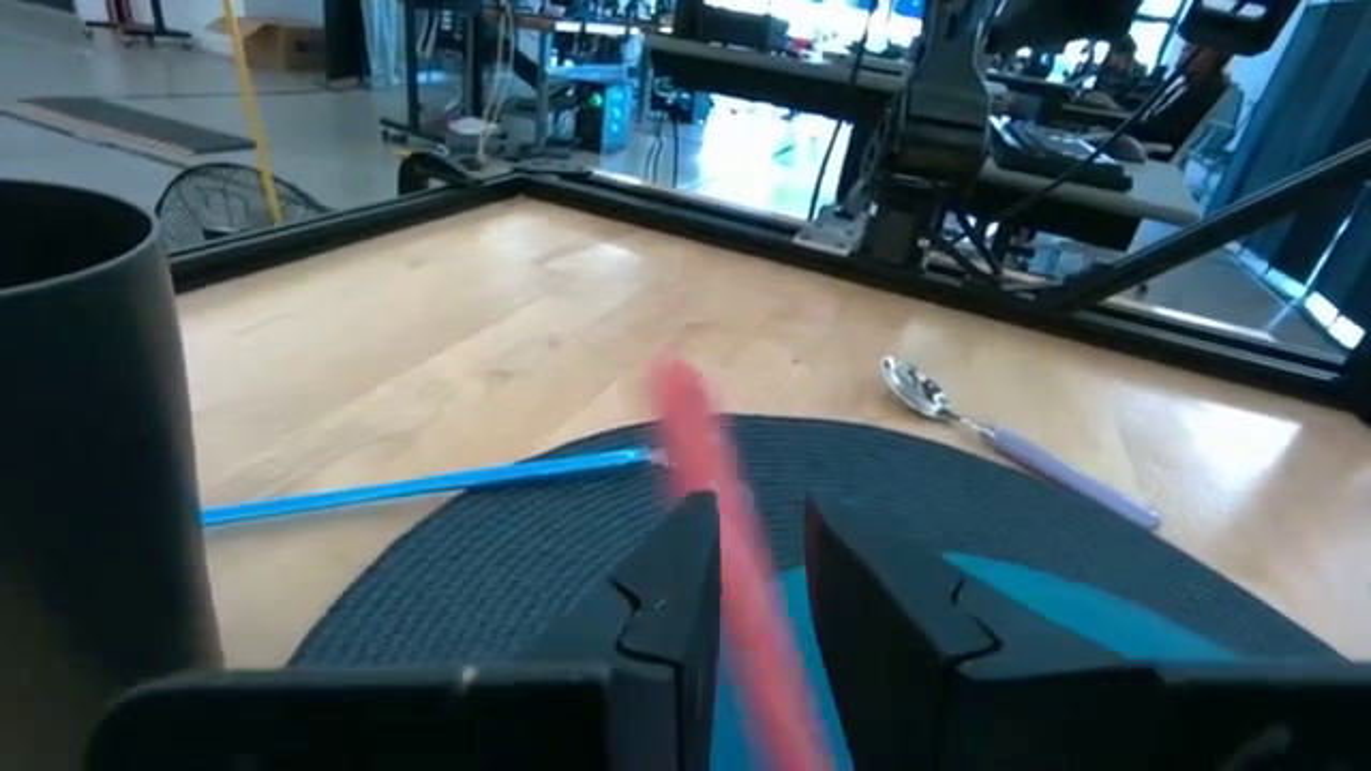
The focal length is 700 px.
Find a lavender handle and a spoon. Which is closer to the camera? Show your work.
Lavender handle: pixel (1012, 446), depth ≈ 37.3 cm
Spoon: pixel (911, 384), depth ≈ 41.5 cm
Depths: 37.3 < 41.5
Closer: lavender handle
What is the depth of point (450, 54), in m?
4.702
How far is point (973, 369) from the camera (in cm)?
47.3
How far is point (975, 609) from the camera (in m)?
0.067
